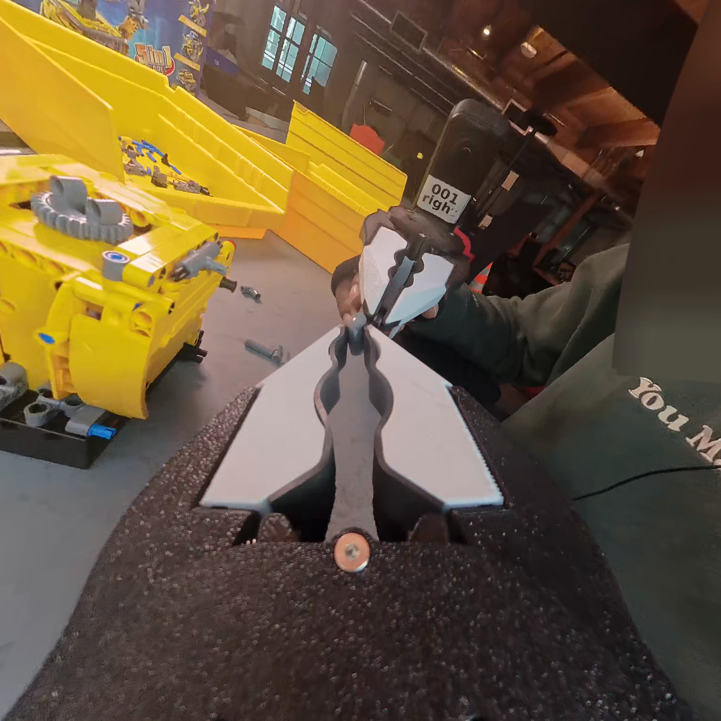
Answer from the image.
Is the surface at (175, 266) more in the foreground than the surface at (306, 185)? (yes/no)
Answer: Yes
What's the depth of the surface at (248, 75) in this frame? Tell me briefly.
Answer: The surface at (248, 75) is at a depth of 141 inches.
does the surface at (199, 336) sit further than 10 inches away from the lens
(yes/no)
Answer: No
Roughly how far is the surface at (199, 336) from the surface at (248, 75) in the actual scene? Use a full sentence.
Answer: Between the surface at (199, 336) and the surface at (248, 75), the distance is 193 inches.
Is the surface at (510, 269) nearer to the camera than the surface at (212, 249), or the other way round? Use a full sentence.
Answer: The nearer to the camera, of the surface at (212, 249) and the surface at (510, 269), is the surface at (212, 249).
What's the straight distance from the surface at (306, 185) over to the surface at (510, 269)? Use a full sentence.
Answer: In the real scene, the surface at (306, 185) and the surface at (510, 269) are separated by 147 inches, point to point.
What distance separates the surface at (623, 417) from the camera? Use a full sentence.
Answer: Along the camera's viewing axis, the surface at (623, 417) is 9 inches out.
